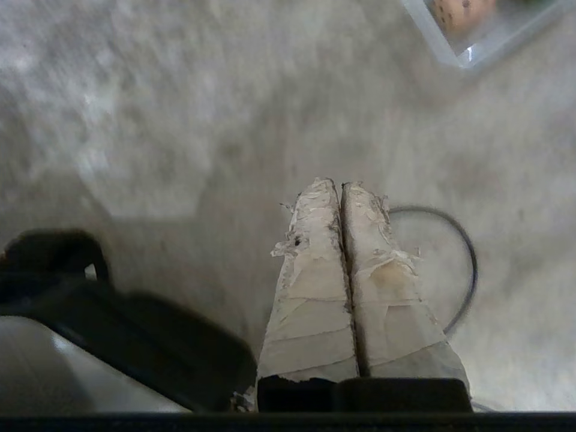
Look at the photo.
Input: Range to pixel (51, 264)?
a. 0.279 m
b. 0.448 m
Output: b
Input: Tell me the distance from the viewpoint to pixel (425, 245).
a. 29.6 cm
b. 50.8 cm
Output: b
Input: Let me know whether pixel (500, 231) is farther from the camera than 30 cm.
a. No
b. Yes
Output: b
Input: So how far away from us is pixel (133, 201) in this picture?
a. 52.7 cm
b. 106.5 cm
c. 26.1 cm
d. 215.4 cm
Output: a
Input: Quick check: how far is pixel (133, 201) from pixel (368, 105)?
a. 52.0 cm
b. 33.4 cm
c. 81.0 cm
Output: b
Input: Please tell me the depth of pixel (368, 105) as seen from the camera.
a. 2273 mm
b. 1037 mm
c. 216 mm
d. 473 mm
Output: d
